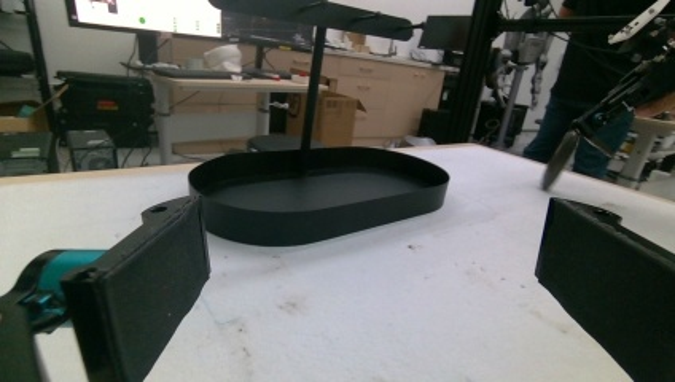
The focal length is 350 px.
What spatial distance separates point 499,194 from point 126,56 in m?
2.906

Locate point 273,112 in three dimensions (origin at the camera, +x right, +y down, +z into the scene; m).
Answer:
(-0.457, -0.558, 2.441)

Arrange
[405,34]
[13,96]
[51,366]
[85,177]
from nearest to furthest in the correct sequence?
1. [51,366]
2. [85,177]
3. [405,34]
4. [13,96]

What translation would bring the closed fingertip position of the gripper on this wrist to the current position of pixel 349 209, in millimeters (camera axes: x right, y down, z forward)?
(0, 8, 183)

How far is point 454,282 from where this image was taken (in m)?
0.259

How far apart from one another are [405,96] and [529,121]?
1.638 meters

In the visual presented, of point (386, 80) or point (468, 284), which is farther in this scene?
point (386, 80)

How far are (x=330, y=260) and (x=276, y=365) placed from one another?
104 mm

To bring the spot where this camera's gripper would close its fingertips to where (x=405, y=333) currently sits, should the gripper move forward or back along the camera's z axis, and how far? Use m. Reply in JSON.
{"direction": "forward", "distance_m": 0.091}

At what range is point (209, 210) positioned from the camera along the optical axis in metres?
0.274

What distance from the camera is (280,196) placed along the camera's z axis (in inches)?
14.51

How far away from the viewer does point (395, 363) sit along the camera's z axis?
0.182m

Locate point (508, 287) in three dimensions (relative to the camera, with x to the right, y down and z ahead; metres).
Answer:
(0.130, 0.073, 0.262)

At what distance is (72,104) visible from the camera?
7.070 ft

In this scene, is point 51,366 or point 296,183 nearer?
point 51,366

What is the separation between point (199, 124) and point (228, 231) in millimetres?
1793

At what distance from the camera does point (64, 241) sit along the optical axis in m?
0.251

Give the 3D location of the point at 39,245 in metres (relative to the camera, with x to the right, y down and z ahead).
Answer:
(-0.211, 0.039, 0.241)

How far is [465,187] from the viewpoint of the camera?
0.481 meters

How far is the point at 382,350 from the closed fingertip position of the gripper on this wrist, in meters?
0.112

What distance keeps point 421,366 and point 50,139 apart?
1730 mm

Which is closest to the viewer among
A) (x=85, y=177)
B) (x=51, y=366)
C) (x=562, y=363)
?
(x=51, y=366)

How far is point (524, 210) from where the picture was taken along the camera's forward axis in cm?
42.0

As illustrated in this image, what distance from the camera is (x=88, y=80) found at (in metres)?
2.133

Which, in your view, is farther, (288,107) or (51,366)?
(288,107)

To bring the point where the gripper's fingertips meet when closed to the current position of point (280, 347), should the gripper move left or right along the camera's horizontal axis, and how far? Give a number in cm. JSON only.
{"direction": "left", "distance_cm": 4.0}

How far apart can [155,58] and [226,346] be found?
177.9 centimetres
